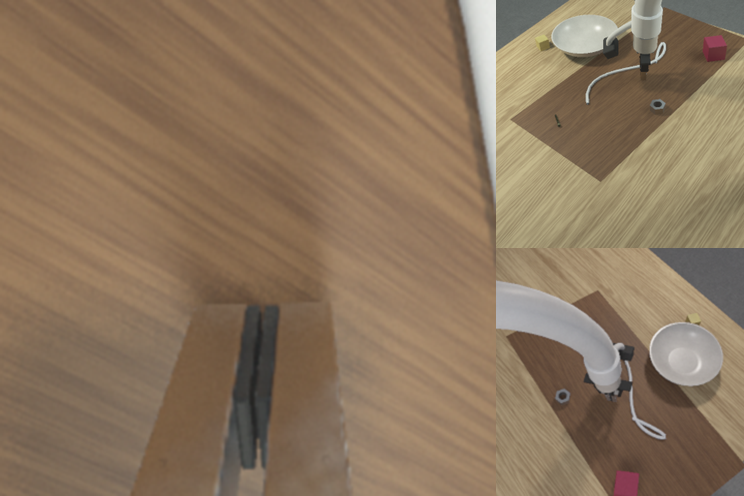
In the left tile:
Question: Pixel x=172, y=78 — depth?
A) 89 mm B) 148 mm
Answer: A) 89 mm

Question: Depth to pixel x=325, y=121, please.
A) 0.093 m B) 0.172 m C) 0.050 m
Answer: A) 0.093 m

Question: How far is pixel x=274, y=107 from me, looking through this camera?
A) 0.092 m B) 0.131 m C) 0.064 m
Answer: A) 0.092 m

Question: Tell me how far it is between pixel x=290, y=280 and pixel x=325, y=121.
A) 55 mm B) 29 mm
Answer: B) 29 mm

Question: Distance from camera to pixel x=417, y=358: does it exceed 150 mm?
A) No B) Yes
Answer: A) No

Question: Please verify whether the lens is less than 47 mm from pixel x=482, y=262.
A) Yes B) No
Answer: B) No

